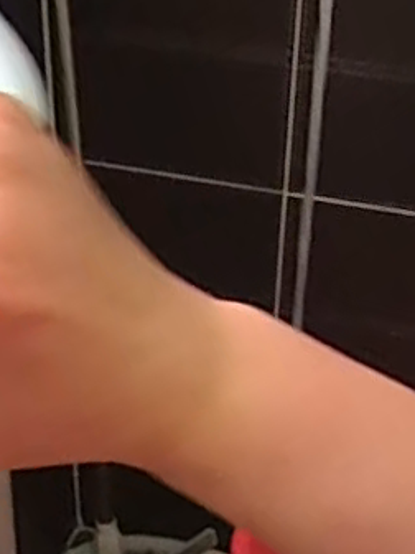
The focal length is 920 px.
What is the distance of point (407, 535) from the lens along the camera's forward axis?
23.1cm

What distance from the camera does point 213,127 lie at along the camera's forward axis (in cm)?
108.7

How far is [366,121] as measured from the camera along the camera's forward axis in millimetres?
1063

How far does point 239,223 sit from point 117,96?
0.215 metres

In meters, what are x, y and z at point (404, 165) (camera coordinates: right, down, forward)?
(0.228, -0.128, 1.058)

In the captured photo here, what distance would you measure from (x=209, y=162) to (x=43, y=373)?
93.1 centimetres

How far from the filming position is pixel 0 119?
19.7 cm

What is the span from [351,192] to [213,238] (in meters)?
0.177

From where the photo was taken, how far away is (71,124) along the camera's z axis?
1.039 m

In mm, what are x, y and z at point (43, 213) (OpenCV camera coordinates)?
(-33, -13, 191)

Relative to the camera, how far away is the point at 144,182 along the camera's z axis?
1.168 m

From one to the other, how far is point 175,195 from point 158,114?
98 mm

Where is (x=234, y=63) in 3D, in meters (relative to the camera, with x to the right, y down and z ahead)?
(0.031, -0.236, 1.041)

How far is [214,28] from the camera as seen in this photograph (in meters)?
1.039

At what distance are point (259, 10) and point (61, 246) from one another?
0.857 meters

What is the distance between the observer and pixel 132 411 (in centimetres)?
20.2

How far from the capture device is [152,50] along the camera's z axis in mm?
1093
